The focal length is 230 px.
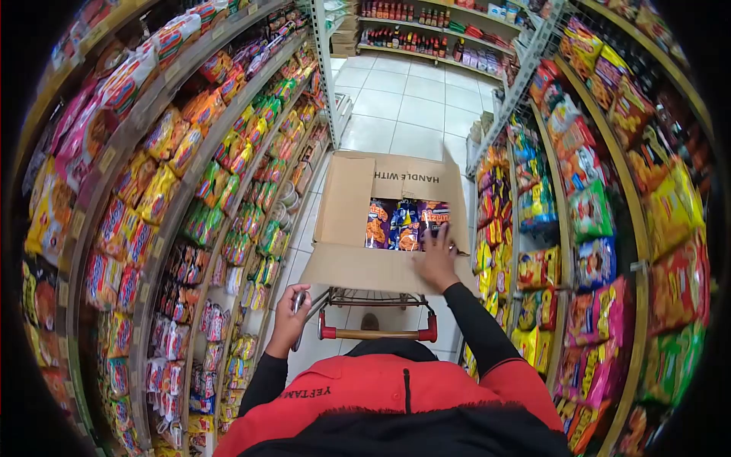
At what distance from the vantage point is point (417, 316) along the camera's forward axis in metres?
1.246

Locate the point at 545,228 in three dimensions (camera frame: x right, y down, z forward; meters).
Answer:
(0.807, 0.016, 0.843)

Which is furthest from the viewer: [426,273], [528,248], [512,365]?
[528,248]

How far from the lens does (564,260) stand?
0.539m

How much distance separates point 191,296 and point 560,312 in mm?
1155

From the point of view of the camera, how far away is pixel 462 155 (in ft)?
5.833

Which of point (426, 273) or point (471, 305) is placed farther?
point (426, 273)

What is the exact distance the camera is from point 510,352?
1.031 ft

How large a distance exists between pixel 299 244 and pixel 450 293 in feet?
3.753

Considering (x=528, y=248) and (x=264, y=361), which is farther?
(x=528, y=248)

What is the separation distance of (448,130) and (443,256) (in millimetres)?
1716

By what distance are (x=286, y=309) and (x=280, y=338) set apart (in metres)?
0.058

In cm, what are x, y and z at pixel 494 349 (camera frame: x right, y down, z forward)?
(22.8, 22.7, 33.6)

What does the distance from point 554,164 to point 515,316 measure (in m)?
0.627

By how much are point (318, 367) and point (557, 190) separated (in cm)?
89.3

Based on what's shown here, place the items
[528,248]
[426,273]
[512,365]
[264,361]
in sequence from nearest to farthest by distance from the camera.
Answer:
1. [512,365]
2. [264,361]
3. [426,273]
4. [528,248]

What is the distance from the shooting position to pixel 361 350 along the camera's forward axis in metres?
0.470

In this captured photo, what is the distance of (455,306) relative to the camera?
428 mm

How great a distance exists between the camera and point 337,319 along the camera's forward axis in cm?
126.6

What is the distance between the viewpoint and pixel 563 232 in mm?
570

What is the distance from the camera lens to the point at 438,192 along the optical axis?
28.24 inches

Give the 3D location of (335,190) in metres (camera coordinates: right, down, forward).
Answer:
(-0.103, -0.107, 0.724)

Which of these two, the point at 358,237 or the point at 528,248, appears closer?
the point at 358,237
